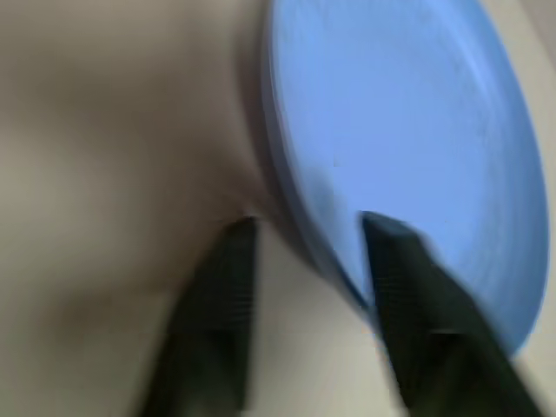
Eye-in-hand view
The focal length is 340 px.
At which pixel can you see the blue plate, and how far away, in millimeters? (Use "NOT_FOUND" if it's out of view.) (391, 129), 147 mm
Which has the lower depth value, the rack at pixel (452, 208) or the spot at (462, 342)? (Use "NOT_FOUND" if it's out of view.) NOT_FOUND
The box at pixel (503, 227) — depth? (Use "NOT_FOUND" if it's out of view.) NOT_FOUND
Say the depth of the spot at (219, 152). 107 mm
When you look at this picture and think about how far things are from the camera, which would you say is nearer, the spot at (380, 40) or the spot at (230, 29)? the spot at (230, 29)
